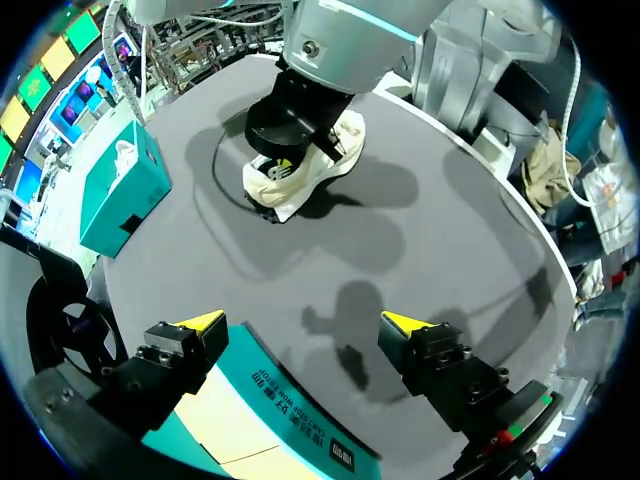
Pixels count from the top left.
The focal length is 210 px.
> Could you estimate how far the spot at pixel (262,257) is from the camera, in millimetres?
about 363 mm
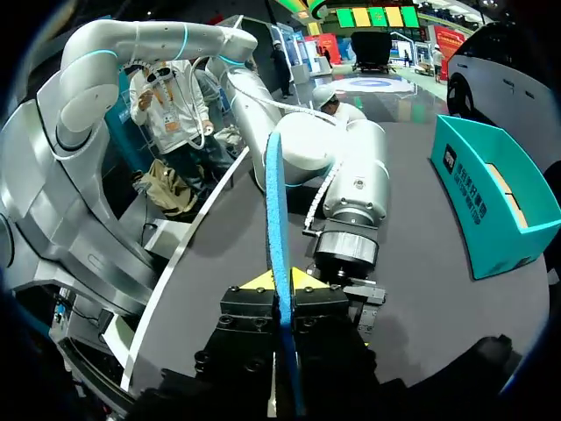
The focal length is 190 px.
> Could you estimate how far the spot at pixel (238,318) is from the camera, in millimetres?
about 73 mm
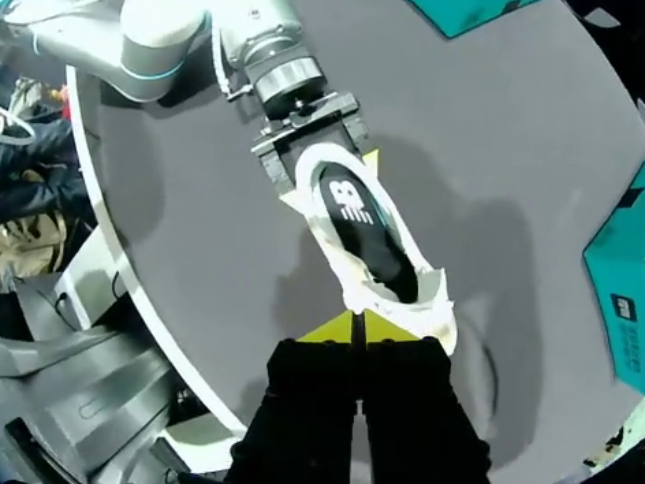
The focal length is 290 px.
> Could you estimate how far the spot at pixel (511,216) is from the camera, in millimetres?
about 336 mm
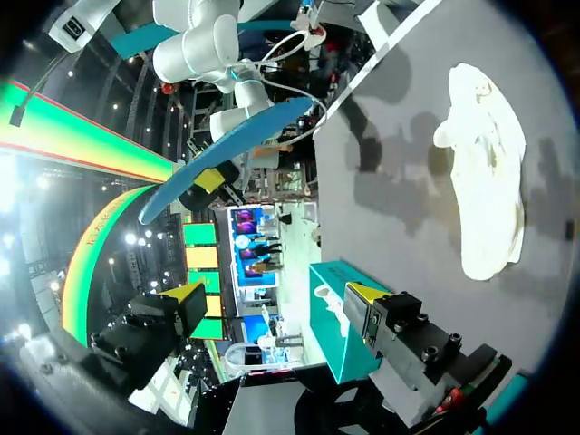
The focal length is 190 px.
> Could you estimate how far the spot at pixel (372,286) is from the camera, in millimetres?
about 470 mm
